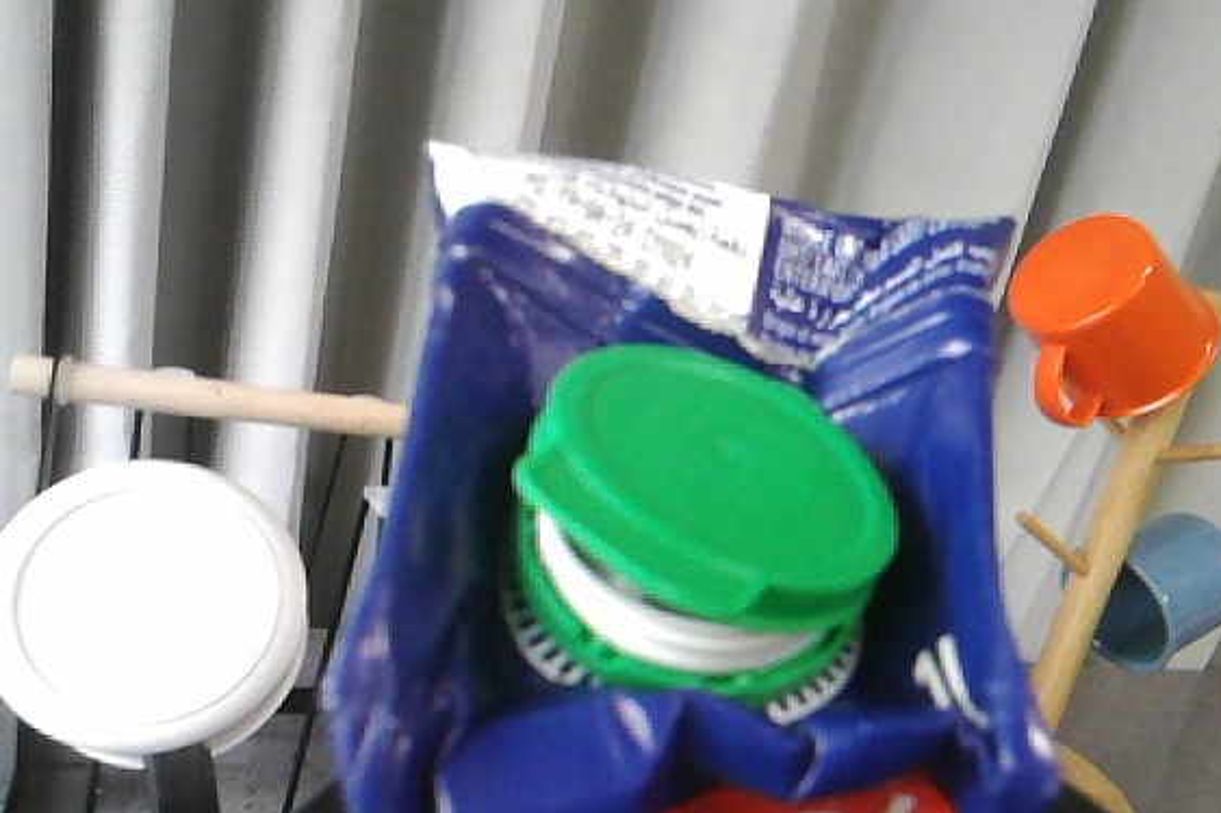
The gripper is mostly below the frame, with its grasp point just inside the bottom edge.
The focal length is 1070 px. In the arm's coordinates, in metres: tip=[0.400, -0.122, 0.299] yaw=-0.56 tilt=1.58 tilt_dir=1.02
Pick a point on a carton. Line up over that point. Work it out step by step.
Carton: pixel (695, 762)
Going straight down, the gripper lands at: (691, 780)
Error right in the image: about -0.008 m
Error up in the image: about -0.038 m
Image right, in the arm's axes = (cos(yaw), sin(yaw)) = (cos(-0.56), sin(-0.56)) = (0.847, -0.531)
Image up, in the arm's axes = (-sin(yaw), cos(yaw)) = (0.531, 0.847)
Move = error right * image right + error up * image up = -0.008 * (0.847, -0.531) + (-0.038) * (0.531, 0.847) = (-0.027, -0.028) m
New position = tip + move = (0.400, -0.122) + (-0.027, -0.028) = (0.373, -0.150) m
Length of the move = sqrt((-0.027)^2 + (-0.028)^2) = 0.039 m
Lined up already (within 0.02 m)? 0.039 >= 0.02, so no
